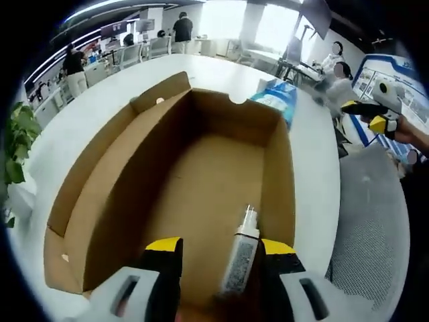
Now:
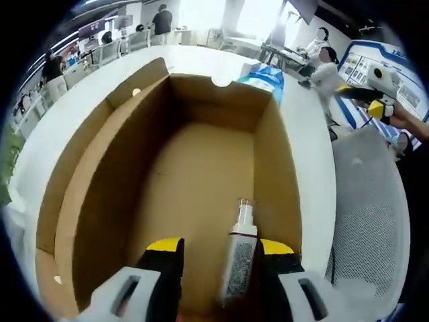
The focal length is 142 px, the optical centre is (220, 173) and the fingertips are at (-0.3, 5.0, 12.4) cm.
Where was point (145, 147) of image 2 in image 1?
[167, 152]
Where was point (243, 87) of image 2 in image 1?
[257, 106]
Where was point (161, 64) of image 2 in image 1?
[184, 78]
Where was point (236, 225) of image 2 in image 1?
[241, 227]
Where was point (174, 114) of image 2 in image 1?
[194, 124]
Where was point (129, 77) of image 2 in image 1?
[154, 86]
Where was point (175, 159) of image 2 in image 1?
[192, 165]
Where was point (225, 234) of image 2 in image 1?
[231, 234]
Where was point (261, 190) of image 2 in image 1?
[267, 198]
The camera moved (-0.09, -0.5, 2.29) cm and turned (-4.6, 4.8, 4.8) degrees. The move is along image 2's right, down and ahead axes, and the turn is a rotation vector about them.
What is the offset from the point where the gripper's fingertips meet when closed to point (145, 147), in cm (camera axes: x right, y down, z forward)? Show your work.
Match in image 1: (167, 152)
Lens distortion: too large to triangulate
Estimated depth ≈ 15.5 cm
Right of the camera ≈ -9.2 cm
Down from the camera ≈ -3.2 cm
From the fingertips = (right, down, depth) - fingertips = (-9.2, -3.2, 15.5) - (-0.3, 5.0, 12.4) = (-8.9, -8.2, 3.1) cm
Would closing now pinch that exact spot? no
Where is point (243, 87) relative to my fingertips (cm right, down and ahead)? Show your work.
Match in image 1: (257, 106)
Lens distortion: too large to triangulate
Estimated depth ≈ 16.5 cm
Right of the camera ≈ 3.1 cm
Down from the camera ≈ -11.7 cm
From the fingertips = (right, down, depth) - fingertips = (3.1, -11.7, 16.5) - (-0.3, 5.0, 12.4) = (3.4, -16.7, 4.1) cm
Would closing now pinch that exact spot? no
